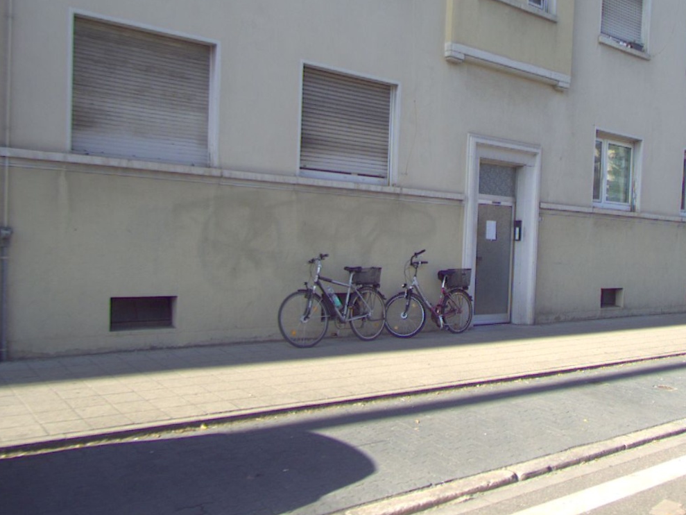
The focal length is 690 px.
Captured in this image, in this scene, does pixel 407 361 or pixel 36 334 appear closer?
pixel 36 334

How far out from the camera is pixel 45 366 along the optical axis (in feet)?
22.5

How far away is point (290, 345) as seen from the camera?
8.53 metres

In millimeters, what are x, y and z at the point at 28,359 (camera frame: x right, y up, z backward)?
(-3159, -990, -7133)

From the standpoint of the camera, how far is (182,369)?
6986 mm

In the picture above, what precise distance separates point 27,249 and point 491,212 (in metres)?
7.95

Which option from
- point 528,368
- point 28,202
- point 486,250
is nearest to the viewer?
point 28,202

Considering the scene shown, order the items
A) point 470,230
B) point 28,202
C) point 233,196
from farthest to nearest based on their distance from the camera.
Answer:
point 470,230 → point 233,196 → point 28,202

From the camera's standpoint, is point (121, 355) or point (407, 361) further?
point (407, 361)

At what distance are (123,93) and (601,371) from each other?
6.36 m

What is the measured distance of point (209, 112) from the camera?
8.43 meters

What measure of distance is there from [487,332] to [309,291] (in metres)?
3.09

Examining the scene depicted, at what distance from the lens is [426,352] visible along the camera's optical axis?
27.7 ft

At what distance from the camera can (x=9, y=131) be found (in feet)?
23.2

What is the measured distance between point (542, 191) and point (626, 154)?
3.13 m

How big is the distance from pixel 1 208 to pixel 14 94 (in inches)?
43.4

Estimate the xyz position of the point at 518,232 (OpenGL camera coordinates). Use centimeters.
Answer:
(305, 41, -1175)

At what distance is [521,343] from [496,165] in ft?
11.0

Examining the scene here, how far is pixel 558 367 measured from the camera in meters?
8.10

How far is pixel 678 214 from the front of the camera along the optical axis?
14.4 m

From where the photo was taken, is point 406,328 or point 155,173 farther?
point 406,328

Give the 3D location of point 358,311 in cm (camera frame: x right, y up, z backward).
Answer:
(23, -72, -948)

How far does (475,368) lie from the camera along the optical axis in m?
7.70
